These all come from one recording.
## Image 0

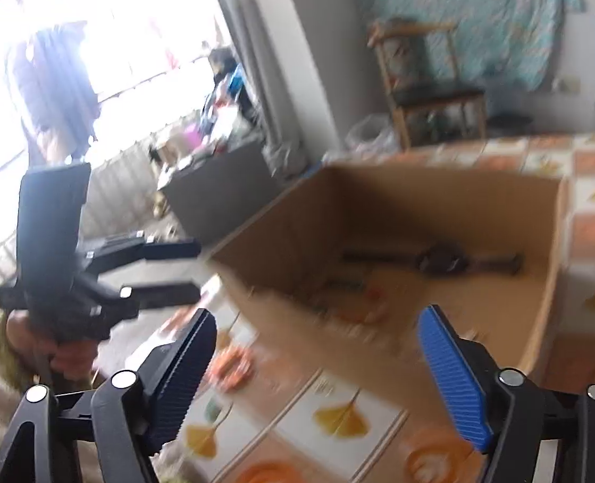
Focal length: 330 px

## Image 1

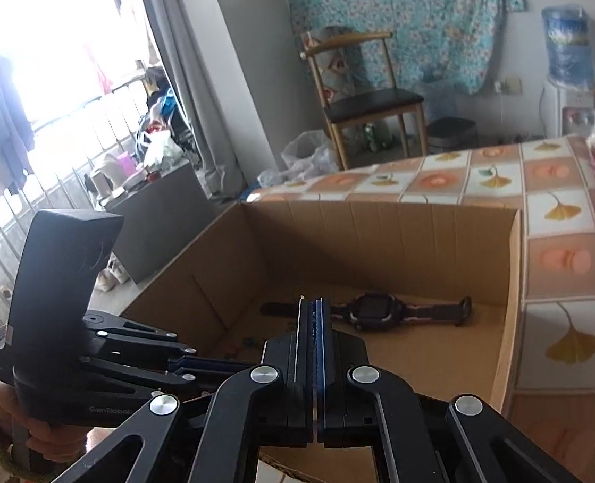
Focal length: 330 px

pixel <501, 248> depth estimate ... 0.22 meters
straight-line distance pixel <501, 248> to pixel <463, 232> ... 0.03 meters
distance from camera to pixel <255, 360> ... 0.31 meters
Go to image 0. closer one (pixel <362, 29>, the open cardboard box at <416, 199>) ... the open cardboard box at <416, 199>
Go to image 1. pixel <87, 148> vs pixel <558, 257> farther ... pixel <87, 148>
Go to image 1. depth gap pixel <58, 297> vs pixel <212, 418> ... 0.06 meters
